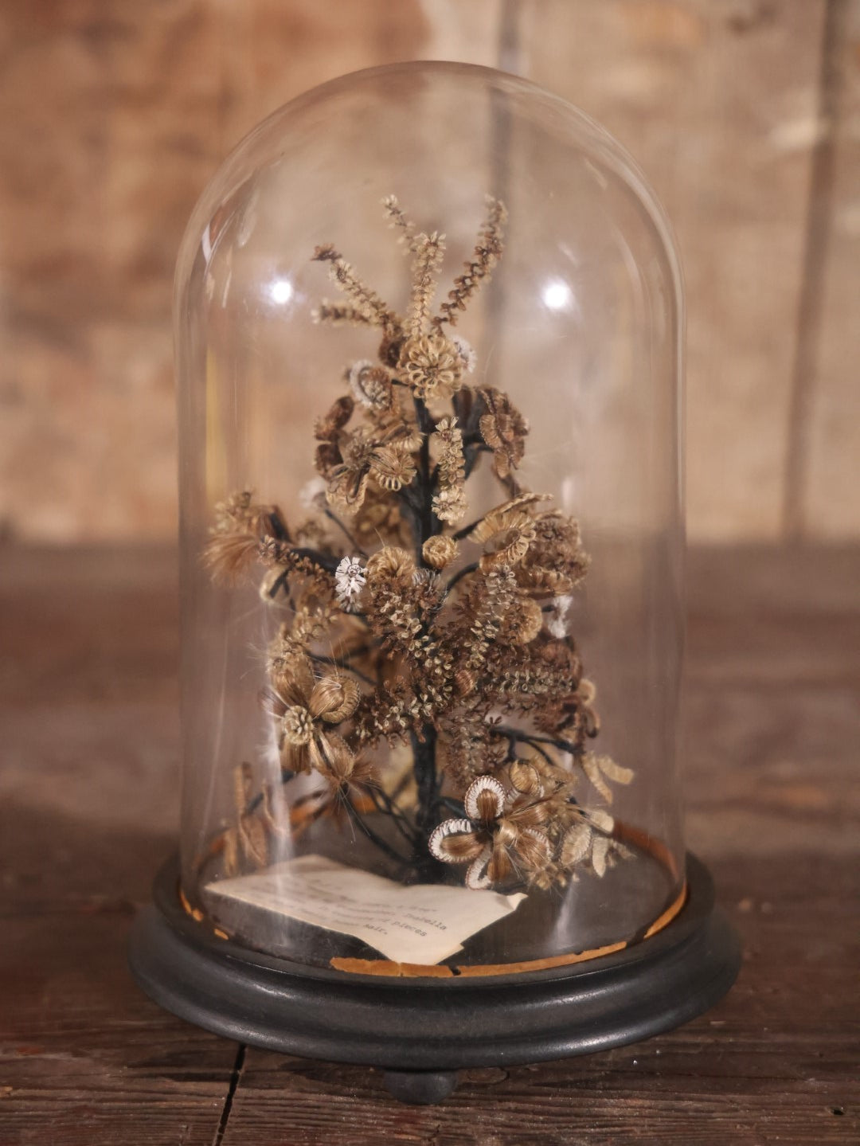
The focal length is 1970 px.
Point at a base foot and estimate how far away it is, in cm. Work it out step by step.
Pixel: (436, 1007)
Endpoints: (148, 994), (729, 984)
Size in the image = sqrt((729 - 148)**2 + (994 - 984)**2) = 581 px
Physical size ~ 17.6 cm
Distance from the camera = focal length * physical size / size in the image = 1970 * 17.6 / 581 = 59.7 cm
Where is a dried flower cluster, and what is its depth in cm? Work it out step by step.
Pixel: (430, 608)
Endpoints: (389, 201), (475, 884)
Size in the image = sqrt((475 - 389)**2 + (884 - 201)**2) = 688 px
Physical size ~ 22.3 cm
Distance from the camera = focal length * physical size / size in the image = 1970 * 22.3 / 688 = 63.9 cm
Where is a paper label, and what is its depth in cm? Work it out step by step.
Pixel: (371, 905)
Endpoints: (209, 885), (513, 910)
Size in the image = sqrt((513 - 209)**2 + (910 - 885)**2) = 305 px
Physical size ~ 9.8 cm
Distance from the camera = focal length * physical size / size in the image = 1970 * 9.8 / 305 = 63.3 cm
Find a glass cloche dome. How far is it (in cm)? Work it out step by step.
Pixel: (430, 537)
Endpoints: (430, 63), (436, 978)
Size in the image = sqrt((436 - 430)**2 + (978 - 63)**2) = 915 px
Physical size ~ 31.4 cm
Distance from the camera = focal length * physical size / size in the image = 1970 * 31.4 / 915 = 67.6 cm
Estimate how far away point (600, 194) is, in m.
0.687
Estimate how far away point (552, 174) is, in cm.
68.3
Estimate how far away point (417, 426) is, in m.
0.641
